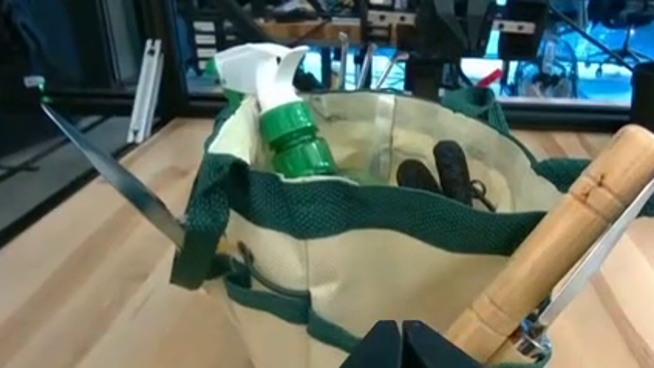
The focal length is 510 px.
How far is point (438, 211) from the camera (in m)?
0.166
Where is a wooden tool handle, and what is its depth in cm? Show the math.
Location: (622, 169)
Endpoints: (538, 225), (577, 260)
Size in pixels = sqrt((577 - 538)^2 + (260 - 225)^2) = 52 px
True size ≈ 1.6 cm
Distance = focal length * true size / size in pixels = 510 * 1.6 / 52 = 15.7 cm
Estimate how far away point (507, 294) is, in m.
0.156
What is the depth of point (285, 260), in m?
0.178
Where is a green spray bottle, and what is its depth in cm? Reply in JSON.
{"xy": [255, 65], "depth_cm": 28.1}
